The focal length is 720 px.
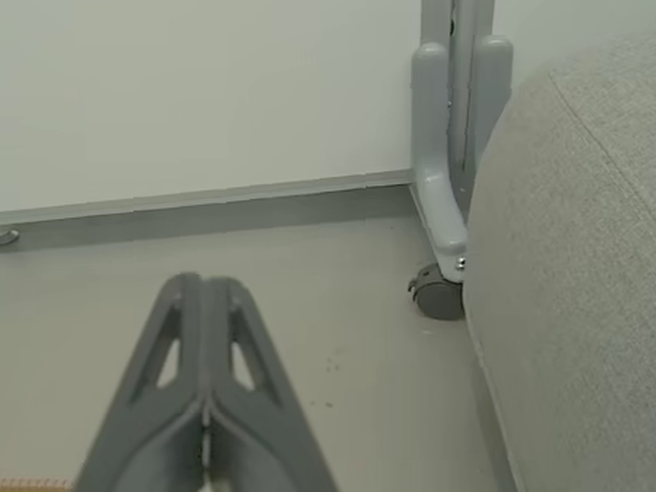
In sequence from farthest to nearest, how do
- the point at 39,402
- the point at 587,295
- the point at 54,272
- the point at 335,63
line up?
1. the point at 54,272
2. the point at 335,63
3. the point at 39,402
4. the point at 587,295

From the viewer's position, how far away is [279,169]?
0.894m

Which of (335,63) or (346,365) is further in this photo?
(335,63)

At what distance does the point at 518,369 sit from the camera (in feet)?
1.578

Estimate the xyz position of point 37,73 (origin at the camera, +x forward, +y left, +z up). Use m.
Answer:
(0.787, 0.338, 0.203)

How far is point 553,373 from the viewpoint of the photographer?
0.417 meters

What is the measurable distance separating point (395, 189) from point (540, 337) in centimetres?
57.6

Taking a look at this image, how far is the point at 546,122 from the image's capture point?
0.497m

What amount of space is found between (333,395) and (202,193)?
1.072ft

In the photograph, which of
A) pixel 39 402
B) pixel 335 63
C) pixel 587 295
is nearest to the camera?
pixel 587 295

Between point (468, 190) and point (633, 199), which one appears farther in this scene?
point (468, 190)

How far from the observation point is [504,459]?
0.652 m

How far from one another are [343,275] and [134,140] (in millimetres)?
301

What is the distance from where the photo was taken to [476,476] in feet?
2.099

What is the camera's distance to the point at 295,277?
0.868 metres

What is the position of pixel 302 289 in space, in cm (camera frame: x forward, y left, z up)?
(85.0, 3.2, -5.2)

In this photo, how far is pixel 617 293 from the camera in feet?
1.230

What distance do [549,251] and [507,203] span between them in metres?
0.078

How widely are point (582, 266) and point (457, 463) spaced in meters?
0.302

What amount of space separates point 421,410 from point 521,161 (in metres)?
0.289

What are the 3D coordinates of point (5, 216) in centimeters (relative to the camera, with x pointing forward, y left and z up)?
(89.5, 43.0, 3.8)

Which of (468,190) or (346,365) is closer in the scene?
(346,365)

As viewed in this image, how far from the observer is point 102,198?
893 millimetres
